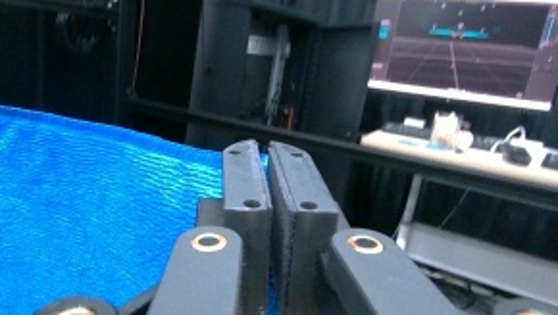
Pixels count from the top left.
The camera sees the spot at (235, 112) at a depth of 1.65m.
In the real scene, the spot at (62, 73) and the spot at (262, 85) are separated by 1.02m, point to point.
Of the spot at (268, 102) and the spot at (458, 191), the more remote from the camera is the spot at (268, 102).
